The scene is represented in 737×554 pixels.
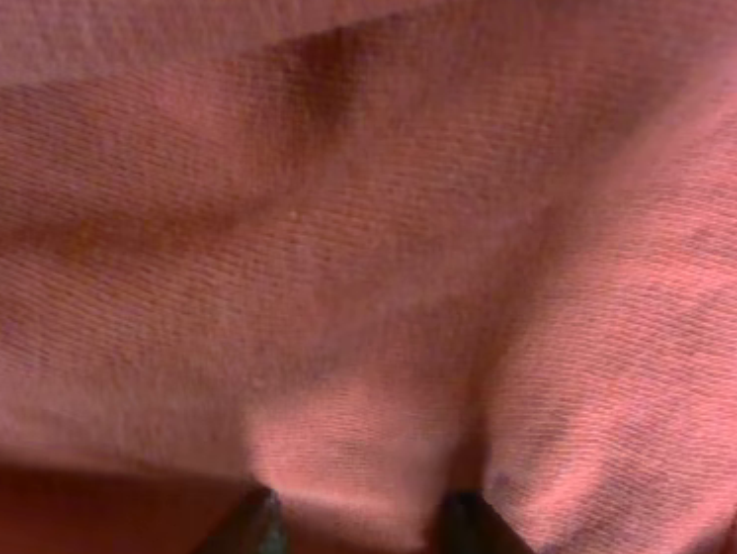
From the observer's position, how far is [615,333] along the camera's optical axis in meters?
0.082

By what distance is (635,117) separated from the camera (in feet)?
0.234

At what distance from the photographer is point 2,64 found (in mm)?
71

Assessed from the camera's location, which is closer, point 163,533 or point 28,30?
point 28,30

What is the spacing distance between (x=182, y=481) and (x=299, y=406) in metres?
0.023

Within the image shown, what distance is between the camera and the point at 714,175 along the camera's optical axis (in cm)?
7.4

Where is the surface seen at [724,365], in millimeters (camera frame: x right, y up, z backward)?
(46, -11, -82)

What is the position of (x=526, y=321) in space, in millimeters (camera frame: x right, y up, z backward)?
(21, -6, -84)

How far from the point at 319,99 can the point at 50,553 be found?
0.083m

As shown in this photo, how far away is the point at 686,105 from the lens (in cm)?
7.1

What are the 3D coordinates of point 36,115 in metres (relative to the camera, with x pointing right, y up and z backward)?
(-0.039, 0.019, -0.076)

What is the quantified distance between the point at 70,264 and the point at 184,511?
0.138 feet

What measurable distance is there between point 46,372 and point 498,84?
70mm

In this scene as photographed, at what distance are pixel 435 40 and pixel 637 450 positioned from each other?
0.197ft

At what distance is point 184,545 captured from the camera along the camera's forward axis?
0.100 m

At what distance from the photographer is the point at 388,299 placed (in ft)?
0.275

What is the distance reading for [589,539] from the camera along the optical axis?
3.66 inches

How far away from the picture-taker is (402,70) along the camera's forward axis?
72 mm

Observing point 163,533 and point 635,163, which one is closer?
point 635,163

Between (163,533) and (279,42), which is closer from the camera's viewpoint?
(279,42)

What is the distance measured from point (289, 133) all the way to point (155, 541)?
0.223ft
